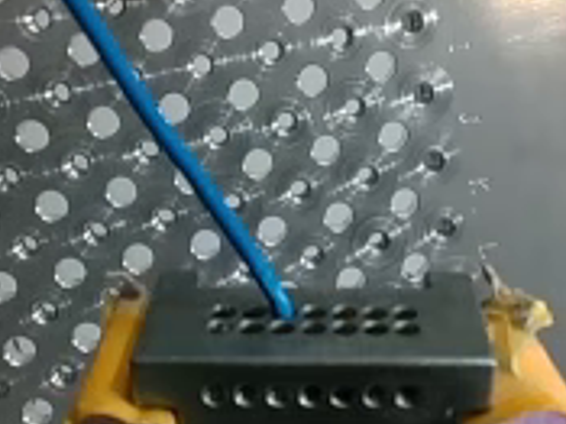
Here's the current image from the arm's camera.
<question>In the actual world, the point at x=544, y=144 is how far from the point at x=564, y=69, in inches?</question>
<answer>Estimated: 0.9 in.</answer>
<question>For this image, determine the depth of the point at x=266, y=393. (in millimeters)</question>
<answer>119 mm, roughly.</answer>
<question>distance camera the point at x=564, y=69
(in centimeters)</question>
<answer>About 30.9 cm from the camera.</answer>
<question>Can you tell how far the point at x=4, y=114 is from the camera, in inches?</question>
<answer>10.9 in from the camera.</answer>
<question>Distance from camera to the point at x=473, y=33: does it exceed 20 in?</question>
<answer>no</answer>
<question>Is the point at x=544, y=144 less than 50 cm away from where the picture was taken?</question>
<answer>yes</answer>
